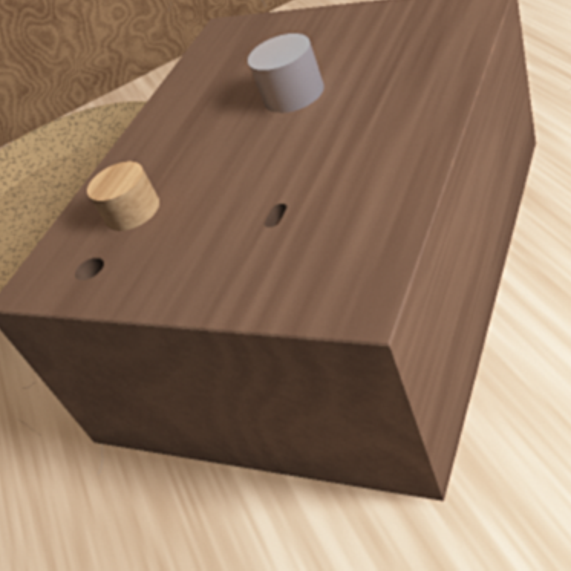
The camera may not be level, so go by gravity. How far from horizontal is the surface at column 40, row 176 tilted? 1°
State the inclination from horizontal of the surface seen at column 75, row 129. 28°
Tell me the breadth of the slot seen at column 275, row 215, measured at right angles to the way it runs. 0.5 cm
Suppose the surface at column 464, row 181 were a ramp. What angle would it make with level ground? 90°
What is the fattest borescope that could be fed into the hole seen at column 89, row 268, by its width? 0.9 cm
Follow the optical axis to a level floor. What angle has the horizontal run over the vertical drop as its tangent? 49°
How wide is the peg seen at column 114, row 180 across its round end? 1.8 cm
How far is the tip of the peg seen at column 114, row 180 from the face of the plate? 1.2 cm
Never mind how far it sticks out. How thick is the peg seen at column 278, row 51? 2.1 cm
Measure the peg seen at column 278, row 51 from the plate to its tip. 1.6 cm
